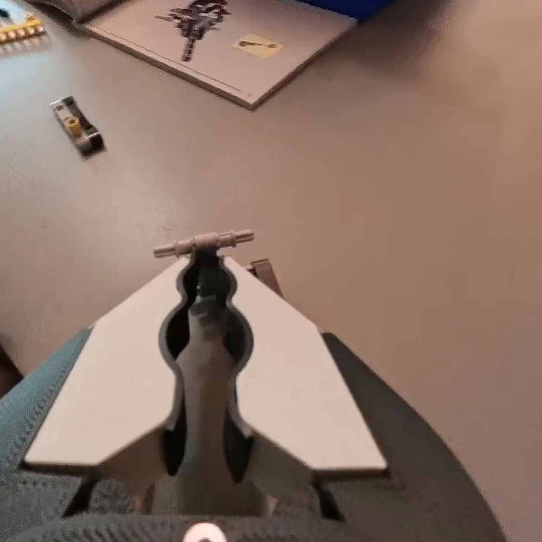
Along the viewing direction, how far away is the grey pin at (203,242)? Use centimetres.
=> 14.0 cm.
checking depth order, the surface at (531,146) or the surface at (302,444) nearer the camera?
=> The surface at (302,444).
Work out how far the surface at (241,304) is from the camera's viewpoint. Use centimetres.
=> 10.4 cm.
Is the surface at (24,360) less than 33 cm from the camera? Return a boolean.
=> True
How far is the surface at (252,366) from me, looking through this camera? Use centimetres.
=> 8.3 cm.
